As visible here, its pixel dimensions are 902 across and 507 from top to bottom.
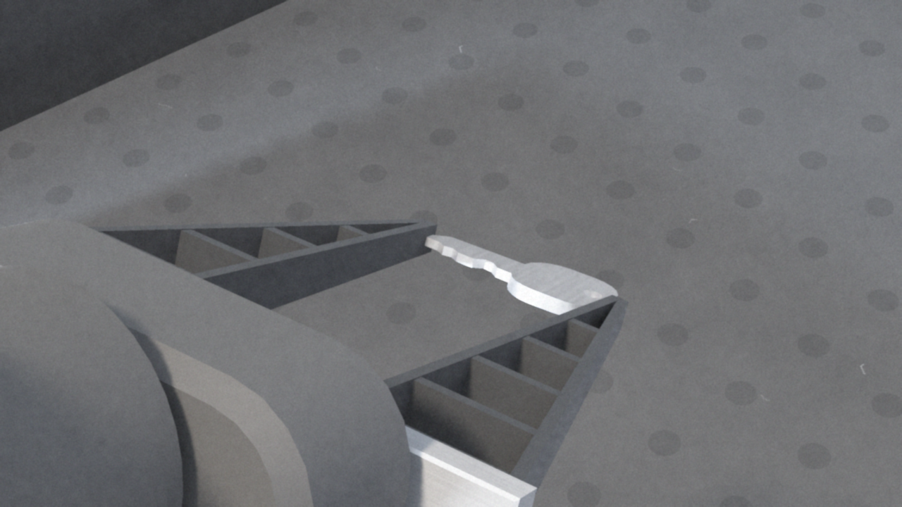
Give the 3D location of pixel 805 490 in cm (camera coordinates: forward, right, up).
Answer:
(60.4, 13.2, -8.8)

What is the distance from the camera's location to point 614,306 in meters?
0.312

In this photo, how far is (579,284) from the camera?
0.326 meters

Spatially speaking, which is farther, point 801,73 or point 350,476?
point 801,73

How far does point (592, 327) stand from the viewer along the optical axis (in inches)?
11.67

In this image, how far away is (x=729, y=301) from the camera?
0.674 meters

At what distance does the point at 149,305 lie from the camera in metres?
0.218

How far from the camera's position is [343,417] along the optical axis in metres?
0.209

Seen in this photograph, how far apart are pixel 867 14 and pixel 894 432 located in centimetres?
26.7

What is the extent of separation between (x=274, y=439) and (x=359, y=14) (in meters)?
0.647

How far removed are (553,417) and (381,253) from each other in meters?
0.081

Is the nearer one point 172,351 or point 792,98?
point 172,351

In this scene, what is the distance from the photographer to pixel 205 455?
203 mm

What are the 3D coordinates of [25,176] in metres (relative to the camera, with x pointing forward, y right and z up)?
(0.753, -0.198, 0.036)

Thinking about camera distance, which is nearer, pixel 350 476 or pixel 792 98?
pixel 350 476

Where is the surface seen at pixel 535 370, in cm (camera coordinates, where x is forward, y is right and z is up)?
(28.1, 1.5, -2.0)

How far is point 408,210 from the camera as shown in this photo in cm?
72.3

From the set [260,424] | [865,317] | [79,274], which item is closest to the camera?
[260,424]

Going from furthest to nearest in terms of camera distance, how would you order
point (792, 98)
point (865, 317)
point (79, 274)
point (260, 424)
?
point (792, 98) > point (865, 317) > point (79, 274) > point (260, 424)

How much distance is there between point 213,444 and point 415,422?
0.055m

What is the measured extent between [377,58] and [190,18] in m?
0.144

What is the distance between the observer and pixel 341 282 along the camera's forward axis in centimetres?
31.0
